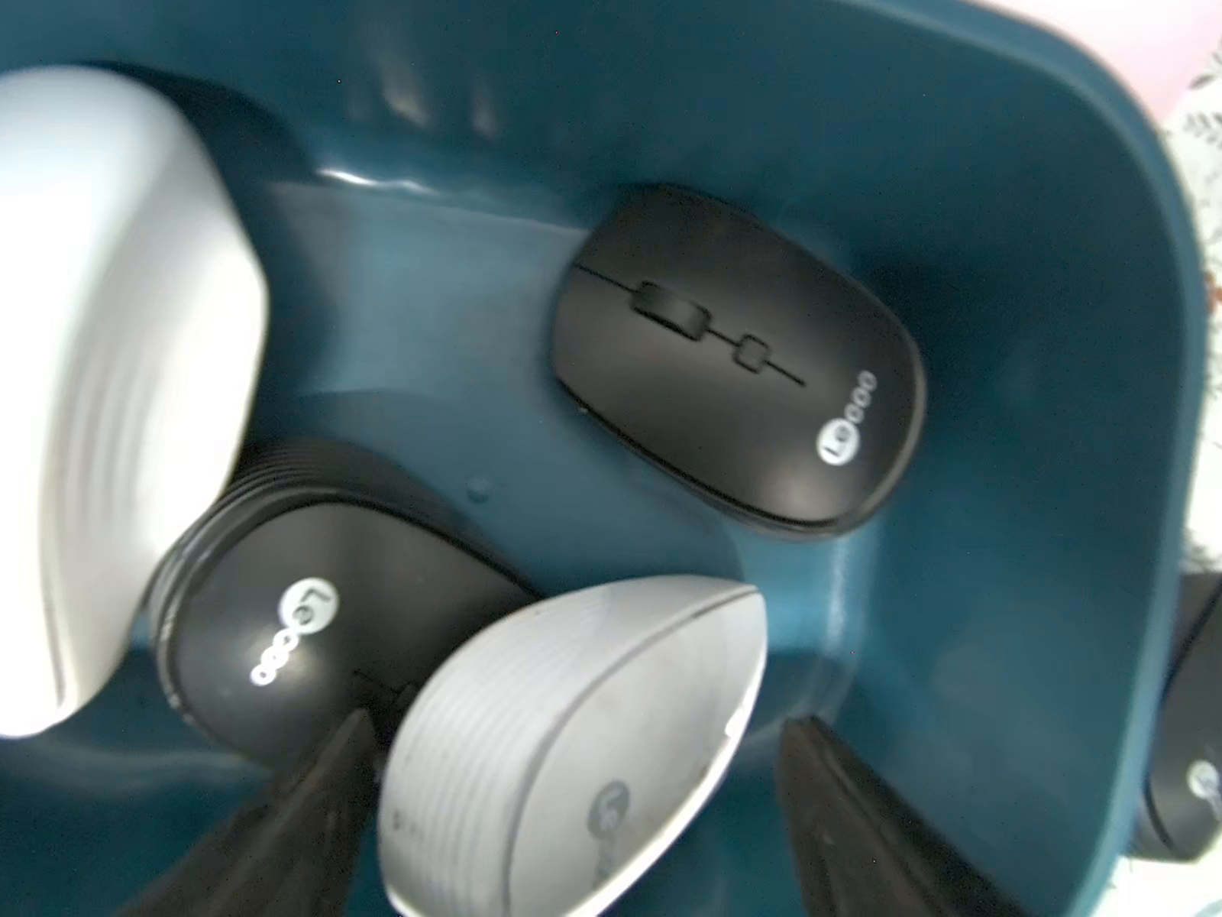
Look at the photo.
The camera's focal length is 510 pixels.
Question: Is the white mouse at x=571, y=733 farther from the camera than the black mouse at x=735, y=358, or is it the other way around? Answer in a sentence.
Answer: Of the white mouse at x=571, y=733 and the black mouse at x=735, y=358, the one farther from the camera is the black mouse.

Question: I'm wondering how far the black mouse at x=735, y=358 is from the white mouse at x=571, y=733. Give it in millimetres. Answer in a sentence.
Answer: The distance from the white mouse at x=571, y=733 to the black mouse at x=735, y=358 is 74 mm.

